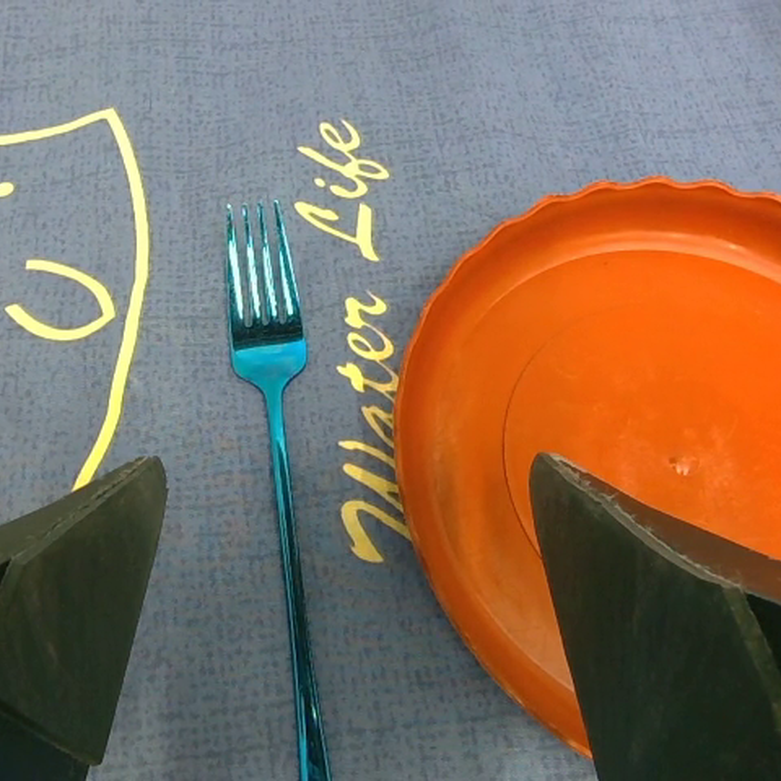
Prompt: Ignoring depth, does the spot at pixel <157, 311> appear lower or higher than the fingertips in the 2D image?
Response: Higher.

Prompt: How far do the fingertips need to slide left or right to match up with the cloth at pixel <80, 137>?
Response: Left: 9.8 centimetres.

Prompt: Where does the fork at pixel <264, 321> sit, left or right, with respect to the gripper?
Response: Left.

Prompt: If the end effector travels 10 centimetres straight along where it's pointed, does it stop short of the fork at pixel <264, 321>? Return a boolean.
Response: False

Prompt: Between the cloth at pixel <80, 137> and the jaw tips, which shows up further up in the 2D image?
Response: The cloth at pixel <80, 137>.

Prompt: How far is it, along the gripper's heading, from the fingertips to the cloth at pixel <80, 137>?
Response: 14.0 centimetres.

